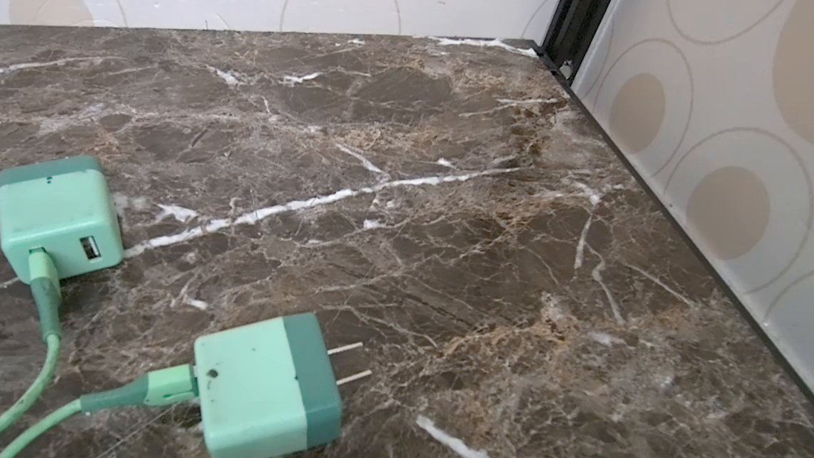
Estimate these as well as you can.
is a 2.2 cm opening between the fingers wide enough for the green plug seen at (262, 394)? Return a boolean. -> False
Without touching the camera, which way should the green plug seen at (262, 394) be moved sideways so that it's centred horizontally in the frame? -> Right.
